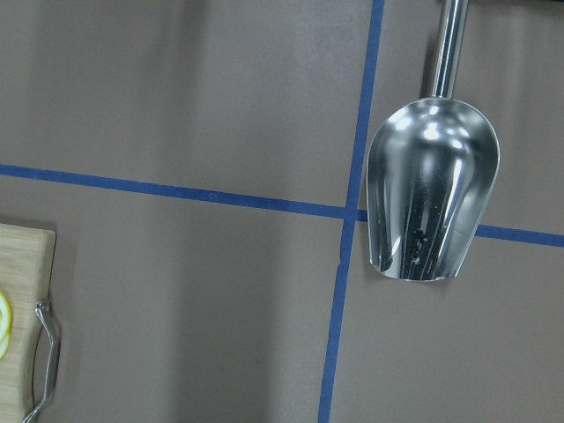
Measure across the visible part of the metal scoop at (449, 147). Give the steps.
True size ≈ 9.1 cm
Endpoints: (385, 121), (498, 167)
Apparent size = √((498 − 385)² + (167 − 121)²) = 122 px
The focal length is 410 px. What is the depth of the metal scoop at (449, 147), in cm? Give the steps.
Depth = focal length × true size ÷ apparent size = 410 × 9.1 ÷ 122 = 30.6 cm
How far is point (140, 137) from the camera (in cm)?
36.9
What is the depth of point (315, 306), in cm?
35.5
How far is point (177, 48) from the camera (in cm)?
36.8
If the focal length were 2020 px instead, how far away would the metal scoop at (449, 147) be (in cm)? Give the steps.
Depth = focal length × true size ÷ apparent size = 2020 × 9.1 ÷ 122 = 150.7 cm
